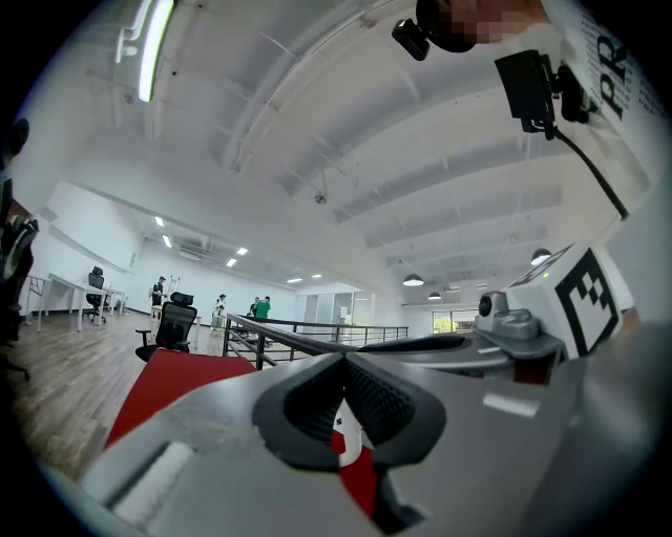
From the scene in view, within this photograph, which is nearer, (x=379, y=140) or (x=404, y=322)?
(x=379, y=140)

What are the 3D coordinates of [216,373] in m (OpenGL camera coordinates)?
(-0.594, -0.497, -0.587)

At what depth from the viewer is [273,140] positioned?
5.715ft

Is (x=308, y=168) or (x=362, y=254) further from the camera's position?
(x=362, y=254)

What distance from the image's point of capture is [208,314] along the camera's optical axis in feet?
13.973

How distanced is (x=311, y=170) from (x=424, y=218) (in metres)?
2.638

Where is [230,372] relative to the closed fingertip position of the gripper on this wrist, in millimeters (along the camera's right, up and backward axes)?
(-561, -463, -534)

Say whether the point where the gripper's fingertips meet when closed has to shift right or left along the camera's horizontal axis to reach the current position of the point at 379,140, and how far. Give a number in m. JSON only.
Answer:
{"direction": "right", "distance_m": 0.553}

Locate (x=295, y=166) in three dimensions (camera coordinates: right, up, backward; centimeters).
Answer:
(-67.8, 172.9, -222.2)

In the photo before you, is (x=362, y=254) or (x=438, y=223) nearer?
(x=438, y=223)

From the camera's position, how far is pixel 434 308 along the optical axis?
505.9cm

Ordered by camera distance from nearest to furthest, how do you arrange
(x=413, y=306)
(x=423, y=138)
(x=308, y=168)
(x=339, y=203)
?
(x=423, y=138) → (x=308, y=168) → (x=339, y=203) → (x=413, y=306)

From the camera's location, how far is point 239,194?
2.098 metres

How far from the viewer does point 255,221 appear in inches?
90.20

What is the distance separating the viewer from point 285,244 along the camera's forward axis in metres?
2.654

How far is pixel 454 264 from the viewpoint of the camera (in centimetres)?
465.8

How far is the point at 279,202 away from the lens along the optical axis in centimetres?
261.2

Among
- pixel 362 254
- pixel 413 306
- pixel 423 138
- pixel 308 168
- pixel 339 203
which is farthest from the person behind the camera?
pixel 413 306

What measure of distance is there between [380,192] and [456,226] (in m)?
1.876

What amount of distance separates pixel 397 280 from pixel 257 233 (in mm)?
5007

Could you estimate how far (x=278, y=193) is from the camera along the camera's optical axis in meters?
2.600

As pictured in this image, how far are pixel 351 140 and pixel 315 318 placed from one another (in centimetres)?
452.5

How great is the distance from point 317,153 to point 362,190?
1090 millimetres

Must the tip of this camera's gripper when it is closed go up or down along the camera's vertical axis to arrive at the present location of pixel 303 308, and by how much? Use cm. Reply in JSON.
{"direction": "down", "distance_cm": 108.2}

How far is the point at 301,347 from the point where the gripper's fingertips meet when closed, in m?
0.643

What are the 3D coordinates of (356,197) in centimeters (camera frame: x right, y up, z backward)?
(37.2, 150.0, -294.8)

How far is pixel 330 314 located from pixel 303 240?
8.699ft
